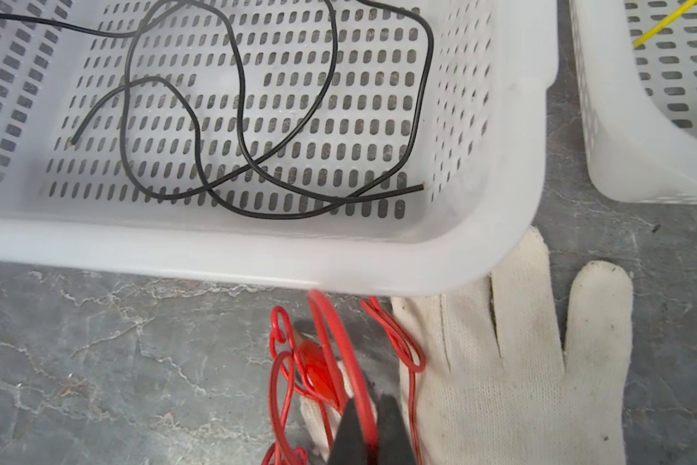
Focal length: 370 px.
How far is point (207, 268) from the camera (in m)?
0.109
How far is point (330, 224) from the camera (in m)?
0.213
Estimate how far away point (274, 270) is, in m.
0.106
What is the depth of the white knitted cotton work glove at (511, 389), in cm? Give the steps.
Real span ≈ 9.1 cm
Edges: (417, 389), (623, 389)
Span in pixels = 623 - 417 = 206 px
Depth = focal length * real span / span in pixels = 370 * 9.1 / 206 = 16.3 cm
